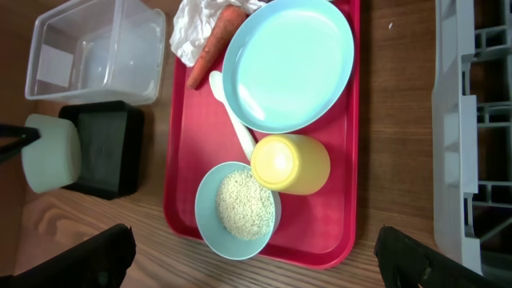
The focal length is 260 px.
Question: If the picture were mirrored horizontally, on which side of the yellow cup would the white tissue show up, right or left?
Answer: Right

Question: If the camera image were accidentally flipped horizontally once, which side of the gripper would the white tissue be on, left or right?
Answer: Right

Question: If this image were a map with north pointing up, which of the white tissue or the yellow cup would lie further north?
Answer: The white tissue

